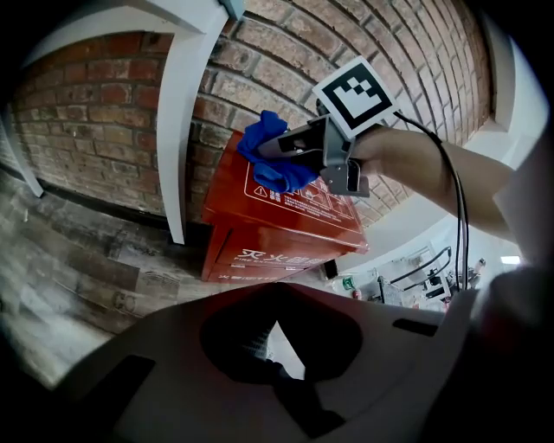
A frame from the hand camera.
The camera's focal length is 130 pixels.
1. So is the cloth at (270, 163) further from the camera than 42 centimetres, would you say?
No.
2. What distance separates the white pillar at (183, 130) from the camera? Give it in centimeters. No need to be exact.
Approx. 19 centimetres.
3. Check: the red box at (259, 227) nearer than 27 centimetres to camera?
Yes.
4. Work out how far pixel (264, 288) is from the camera's viewpoint. Give it in centimeters. No need to be exact.
Approx. 9 centimetres.
